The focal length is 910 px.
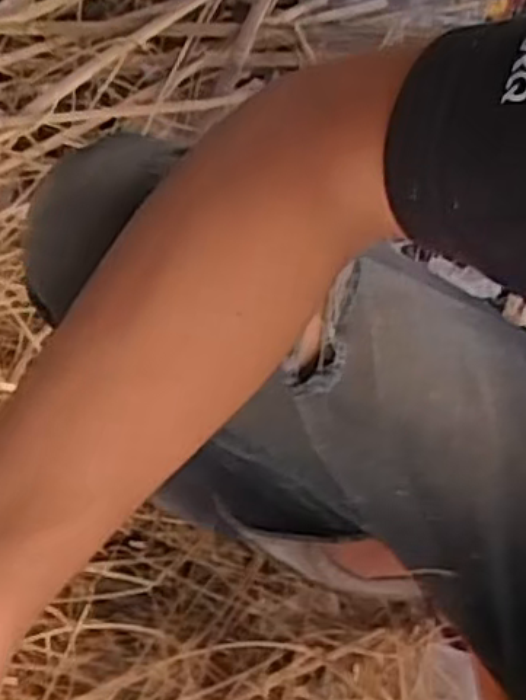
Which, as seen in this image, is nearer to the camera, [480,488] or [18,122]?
[480,488]

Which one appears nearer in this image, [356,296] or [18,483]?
[18,483]

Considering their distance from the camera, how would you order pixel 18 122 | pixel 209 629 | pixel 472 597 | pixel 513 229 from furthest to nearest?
pixel 18 122 > pixel 209 629 > pixel 472 597 > pixel 513 229

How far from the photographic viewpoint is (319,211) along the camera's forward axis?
0.35 meters

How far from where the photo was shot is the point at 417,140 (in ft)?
1.07

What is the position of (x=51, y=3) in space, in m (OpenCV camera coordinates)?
(-0.230, -0.383, 1.027)

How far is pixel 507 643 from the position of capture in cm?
51.8

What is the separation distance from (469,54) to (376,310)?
0.15m

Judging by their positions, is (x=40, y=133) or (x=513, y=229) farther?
(x=40, y=133)

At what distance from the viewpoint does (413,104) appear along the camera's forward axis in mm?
331

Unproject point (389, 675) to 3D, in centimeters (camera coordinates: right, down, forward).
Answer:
(11.2, 28.6, 79.6)

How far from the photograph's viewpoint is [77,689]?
780 mm

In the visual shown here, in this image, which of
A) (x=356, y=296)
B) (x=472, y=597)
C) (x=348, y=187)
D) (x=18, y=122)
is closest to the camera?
(x=348, y=187)

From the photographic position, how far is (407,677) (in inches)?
31.22

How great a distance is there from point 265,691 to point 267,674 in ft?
0.05

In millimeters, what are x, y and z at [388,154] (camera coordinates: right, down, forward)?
(47, -73, 335)

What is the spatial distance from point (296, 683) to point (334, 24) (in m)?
0.70

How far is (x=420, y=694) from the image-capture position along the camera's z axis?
783mm

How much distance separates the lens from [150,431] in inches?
13.40

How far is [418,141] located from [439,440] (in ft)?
0.59

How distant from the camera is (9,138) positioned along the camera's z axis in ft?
3.20

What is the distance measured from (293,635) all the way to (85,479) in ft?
1.80

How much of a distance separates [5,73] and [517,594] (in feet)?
2.66
